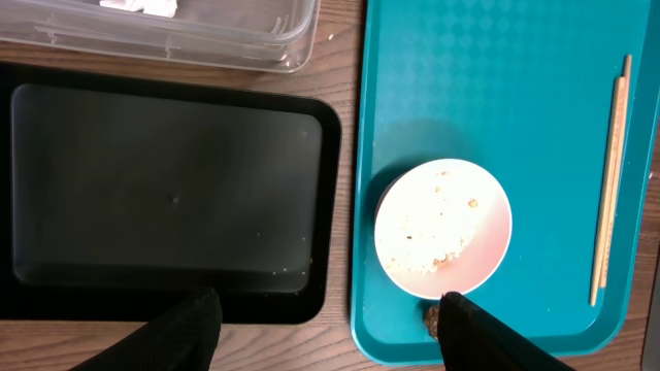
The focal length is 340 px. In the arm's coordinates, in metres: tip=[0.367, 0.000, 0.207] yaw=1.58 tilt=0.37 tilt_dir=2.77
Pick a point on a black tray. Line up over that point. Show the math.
Black tray: pixel (170, 200)
Where the gripper would land: (295, 197)
Gap right in the image ~ -0.107 m
Gap up in the image ~ -0.001 m
Image right, in the arm's axes = (cos(yaw), sin(yaw)) = (cos(1.58), sin(1.58)) = (-0.009, 1.000)
Image up, in the arm's axes = (-sin(yaw), cos(yaw)) = (-1.000, -0.009)
Move = gap right * image right + gap up * image up = -0.107 * (-0.009, 1.000) + (-0.001) * (-1.000, -0.009) = (0.002, -0.107) m
Goal = tip + move = (0.367, 0.000) + (0.002, -0.107) = (0.369, -0.107) m
Length of the move = sqrt(0.002**2 + (-0.107)**2) = 0.107 m
Lined up before moving (within 0.02 m)? 0.107 >= 0.02, so no
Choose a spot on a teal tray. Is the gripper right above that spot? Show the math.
Teal tray: pixel (491, 71)
Where the gripper would land: (295, 197)
Gap right in the image ~ 0.183 m
Gap up in the image ~ 0.119 m
Image right, in the arm's axes = (cos(yaw), sin(yaw)) = (cos(1.58), sin(1.58)) = (-0.009, 1.000)
Image up, in the arm's axes = (-sin(yaw), cos(yaw)) = (-1.000, -0.009)
Move = gap right * image right + gap up * image up = 0.183 * (-0.009, 1.000) + 0.119 * (-1.000, -0.009) = (-0.121, 0.182) m
Goal = tip + move = (0.367, 0.000) + (-0.121, 0.182) = (0.246, 0.182) m
Length of the move = sqrt((-0.121)**2 + 0.182**2) = 0.219 m
Lined up (within 0.02 m)? 0.219 >= 0.02, so no
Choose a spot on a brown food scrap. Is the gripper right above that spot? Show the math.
Brown food scrap: pixel (429, 318)
Where the gripper would land: (295, 197)
Gap right in the image ~ 0.128 m
Gap up in the image ~ -0.116 m
Image right, in the arm's axes = (cos(yaw), sin(yaw)) = (cos(1.58), sin(1.58)) = (-0.009, 1.000)
Image up, in the arm's axes = (-sin(yaw), cos(yaw)) = (-1.000, -0.009)
Move = gap right * image right + gap up * image up = 0.128 * (-0.009, 1.000) + (-0.116) * (-1.000, -0.009) = (0.115, 0.129) m
Goal = tip + move = (0.367, 0.000) + (0.115, 0.129) = (0.482, 0.129) m
Length of the move = sqrt(0.115**2 + 0.129**2) = 0.173 m
Lined up (within 0.02 m)? 0.173 >= 0.02, so no
